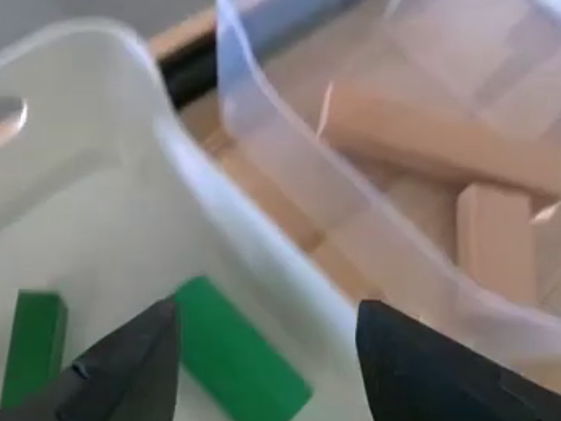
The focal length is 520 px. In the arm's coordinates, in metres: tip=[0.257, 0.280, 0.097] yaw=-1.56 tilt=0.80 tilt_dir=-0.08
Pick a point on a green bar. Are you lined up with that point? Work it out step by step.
Green bar: at (235, 365)
Spot straight below the gripper: (234, 394)
Error right in the picture ≈ 0.000 m
Error up in the picture ≈ 0.010 m
Picture right, in the arm's axes = (cos(yaw), sin(yaw)) = (cos(-1.56), sin(-1.56)) = (0.011, -1.000)
Picture up, in the arm's axes = (-sin(yaw), cos(yaw)) = (1.000, 0.011)
Move = error right · picture right + error up · picture up = 0.000 · (0.011, -1.000) + 0.010 · (1.000, 0.011) = (0.010, 0.000) m
New position = tip + move = (0.257, 0.280) + (0.010, 0.000) = (0.267, 0.280) m
Distance to move = √(0.010² + 0.000²) = 0.010 m
Lined up (within 0.02 m)? 0.010 < 0.02, so yes
